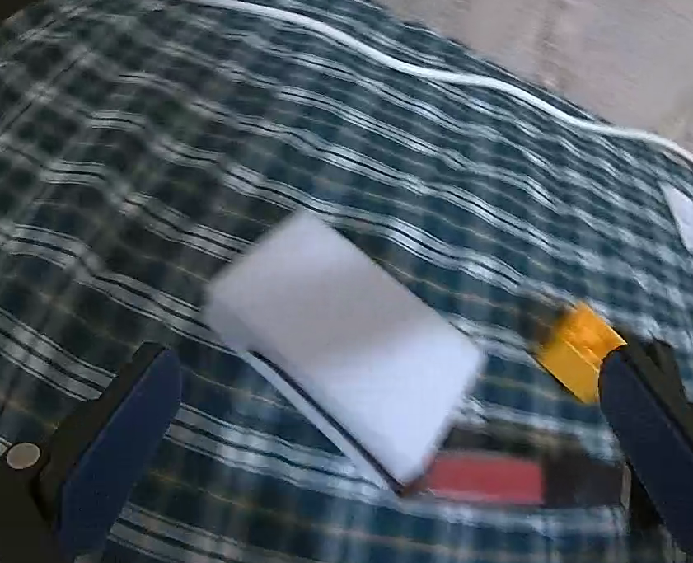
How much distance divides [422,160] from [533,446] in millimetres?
160

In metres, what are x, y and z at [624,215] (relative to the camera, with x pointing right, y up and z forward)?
(0.195, 0.041, 0.316)

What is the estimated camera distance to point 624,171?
356mm

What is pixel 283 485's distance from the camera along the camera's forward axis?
6.09 inches

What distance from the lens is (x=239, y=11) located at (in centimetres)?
30.1

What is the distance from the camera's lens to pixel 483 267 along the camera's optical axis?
0.238 meters

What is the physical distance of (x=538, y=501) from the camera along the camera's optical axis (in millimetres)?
161

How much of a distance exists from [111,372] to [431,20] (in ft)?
1.129

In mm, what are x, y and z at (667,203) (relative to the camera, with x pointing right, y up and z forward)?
(264, 56, 353)

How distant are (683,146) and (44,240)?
1.627 ft

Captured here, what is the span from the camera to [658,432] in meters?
0.079

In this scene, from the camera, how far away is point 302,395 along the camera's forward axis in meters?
0.157

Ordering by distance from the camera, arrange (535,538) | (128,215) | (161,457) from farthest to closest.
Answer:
(128,215)
(535,538)
(161,457)

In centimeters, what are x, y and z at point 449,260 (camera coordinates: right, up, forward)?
(4.8, 0.9, 23.4)

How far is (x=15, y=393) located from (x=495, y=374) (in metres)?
0.184

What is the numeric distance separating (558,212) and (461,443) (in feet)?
0.558

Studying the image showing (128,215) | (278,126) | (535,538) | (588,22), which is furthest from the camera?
(588,22)

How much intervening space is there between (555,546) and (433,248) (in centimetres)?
14.5

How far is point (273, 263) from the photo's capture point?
0.536 ft

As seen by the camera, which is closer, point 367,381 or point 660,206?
point 367,381

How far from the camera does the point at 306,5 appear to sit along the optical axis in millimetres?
331

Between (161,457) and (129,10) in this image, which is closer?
(161,457)

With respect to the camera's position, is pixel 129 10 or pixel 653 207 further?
pixel 653 207
